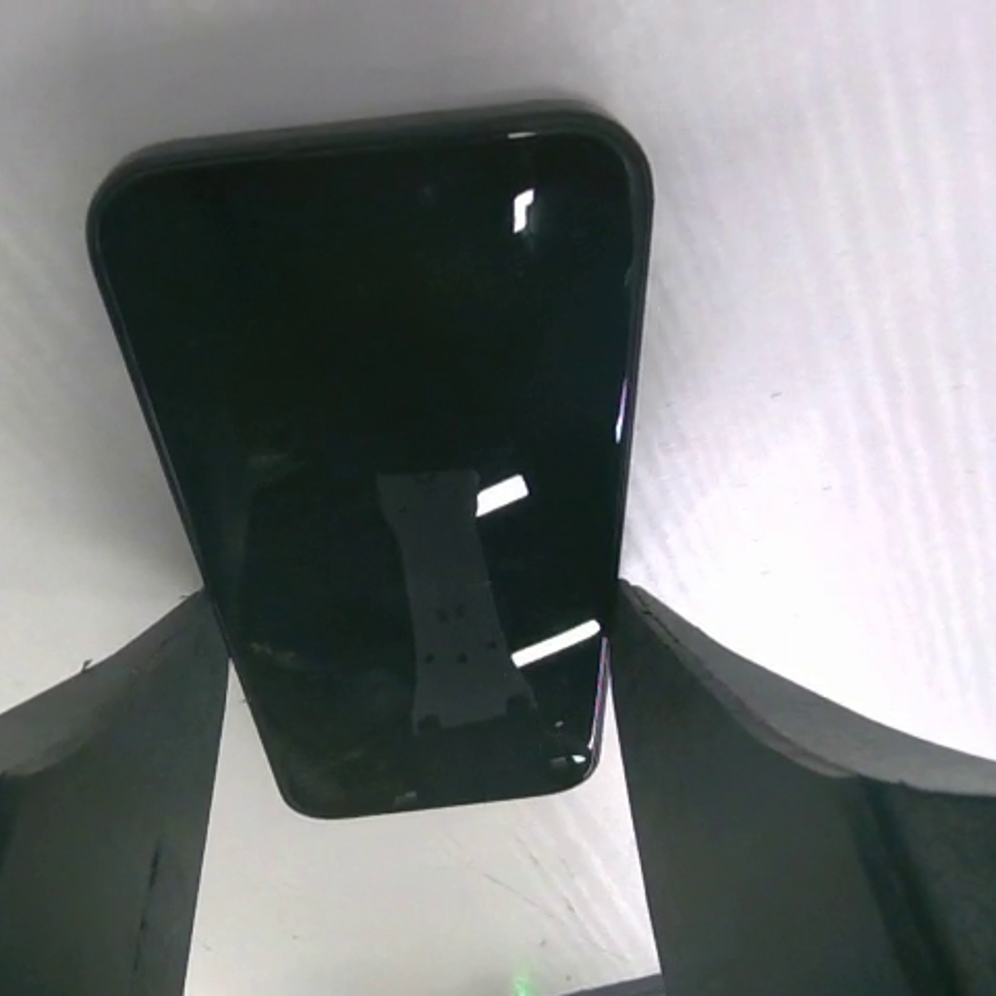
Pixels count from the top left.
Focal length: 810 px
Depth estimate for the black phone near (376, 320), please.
Around 10.9 cm.

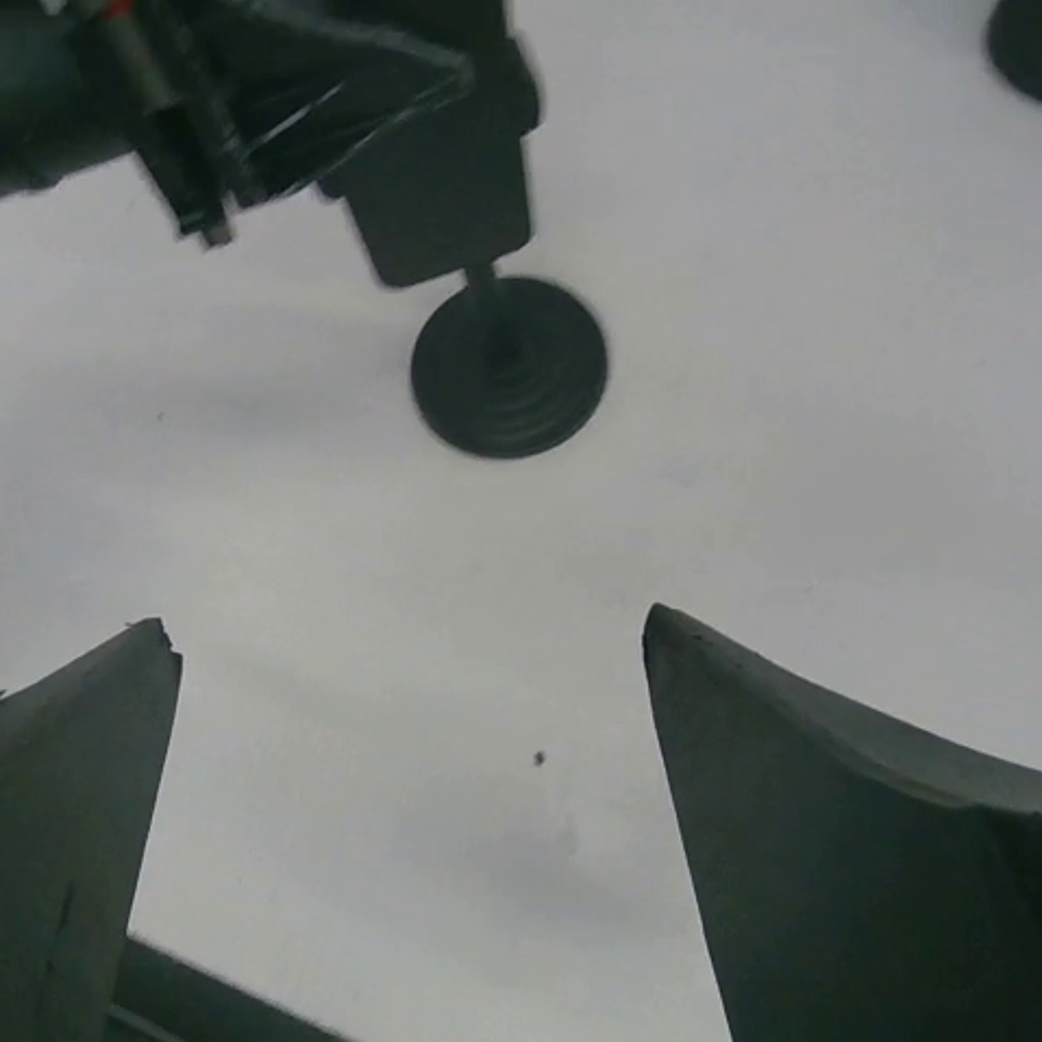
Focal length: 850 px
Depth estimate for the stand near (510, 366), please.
Around 46.8 cm.

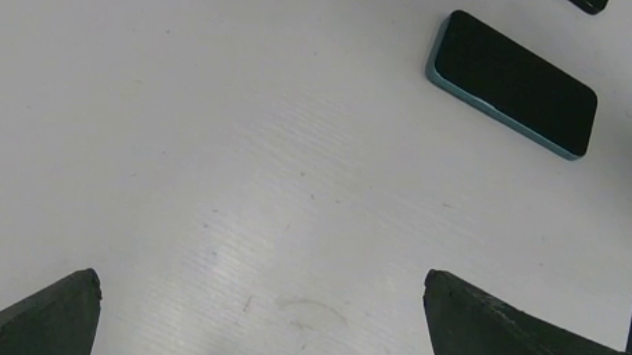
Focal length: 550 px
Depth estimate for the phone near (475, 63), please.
Around 42.0 cm.

